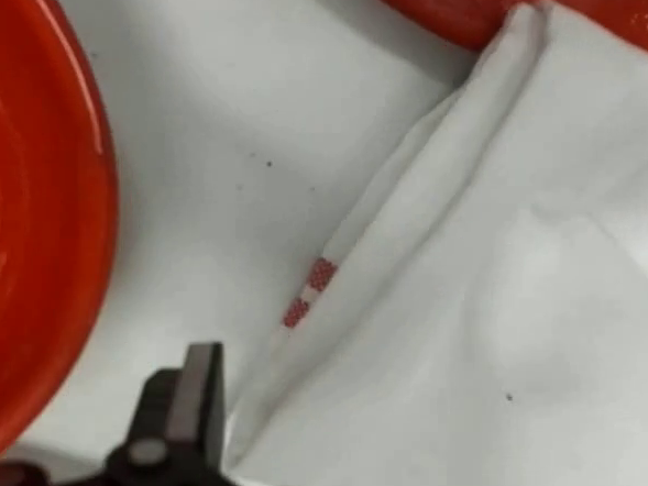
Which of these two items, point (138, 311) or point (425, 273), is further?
point (138, 311)

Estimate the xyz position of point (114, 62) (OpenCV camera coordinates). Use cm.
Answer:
(-5.9, -5.1, 22.7)

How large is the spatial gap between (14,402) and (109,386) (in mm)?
58

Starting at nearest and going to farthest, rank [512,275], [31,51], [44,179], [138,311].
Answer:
[31,51] → [44,179] → [512,275] → [138,311]

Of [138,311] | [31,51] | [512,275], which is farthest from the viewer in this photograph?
[138,311]

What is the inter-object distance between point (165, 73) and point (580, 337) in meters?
0.140

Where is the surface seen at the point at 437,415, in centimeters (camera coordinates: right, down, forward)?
(3.1, 4.8, 22.4)

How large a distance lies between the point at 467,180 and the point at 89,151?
0.094 meters

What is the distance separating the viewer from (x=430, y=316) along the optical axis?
0.216 meters

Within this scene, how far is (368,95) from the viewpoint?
0.809 ft

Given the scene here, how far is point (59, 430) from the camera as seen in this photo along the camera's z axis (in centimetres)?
25.1

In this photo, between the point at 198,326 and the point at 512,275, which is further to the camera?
the point at 198,326

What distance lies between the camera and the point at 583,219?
233 millimetres

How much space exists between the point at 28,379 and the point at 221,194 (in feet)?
0.266

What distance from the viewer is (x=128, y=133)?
0.233m

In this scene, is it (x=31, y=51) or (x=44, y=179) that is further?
(x=44, y=179)

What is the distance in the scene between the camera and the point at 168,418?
126mm

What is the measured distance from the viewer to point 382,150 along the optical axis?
253 mm

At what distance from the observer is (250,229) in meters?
0.249

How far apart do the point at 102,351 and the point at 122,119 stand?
72mm

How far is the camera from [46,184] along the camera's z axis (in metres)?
0.202

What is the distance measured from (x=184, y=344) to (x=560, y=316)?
0.114 metres

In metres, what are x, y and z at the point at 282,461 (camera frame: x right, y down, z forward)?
(-0.012, 0.061, 0.222)
